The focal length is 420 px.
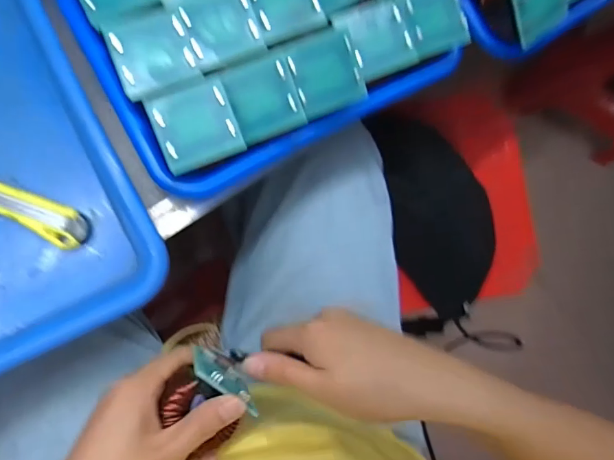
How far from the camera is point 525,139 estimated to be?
5.362 ft

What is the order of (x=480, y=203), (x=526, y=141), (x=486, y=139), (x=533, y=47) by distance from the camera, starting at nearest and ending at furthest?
(x=533, y=47) → (x=480, y=203) → (x=486, y=139) → (x=526, y=141)

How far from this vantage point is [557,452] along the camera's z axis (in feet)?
0.895

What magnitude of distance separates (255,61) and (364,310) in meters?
0.252

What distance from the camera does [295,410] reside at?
1.151 feet

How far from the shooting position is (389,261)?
433mm

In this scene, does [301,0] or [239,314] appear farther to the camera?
[239,314]

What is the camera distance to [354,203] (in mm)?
396

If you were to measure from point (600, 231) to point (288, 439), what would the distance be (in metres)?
1.190

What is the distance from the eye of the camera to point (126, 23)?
0.241 metres

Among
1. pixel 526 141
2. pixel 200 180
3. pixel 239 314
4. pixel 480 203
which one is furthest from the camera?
pixel 526 141

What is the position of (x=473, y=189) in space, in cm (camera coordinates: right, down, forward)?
(21.0, -5.3, 56.9)

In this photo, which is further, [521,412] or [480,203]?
[480,203]

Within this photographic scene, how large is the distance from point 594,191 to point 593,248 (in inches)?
6.18

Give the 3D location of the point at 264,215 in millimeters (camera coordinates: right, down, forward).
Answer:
(-44, -14, 416)

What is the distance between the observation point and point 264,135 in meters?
0.262

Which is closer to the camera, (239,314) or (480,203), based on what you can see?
(239,314)

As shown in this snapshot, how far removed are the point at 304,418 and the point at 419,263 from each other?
300 mm

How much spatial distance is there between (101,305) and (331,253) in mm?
211

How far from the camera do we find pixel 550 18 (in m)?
0.330

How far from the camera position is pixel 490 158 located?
692 millimetres

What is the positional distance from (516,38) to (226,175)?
0.782 feet

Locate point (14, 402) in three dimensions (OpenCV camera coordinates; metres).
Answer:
(-0.251, 0.148, 0.344)
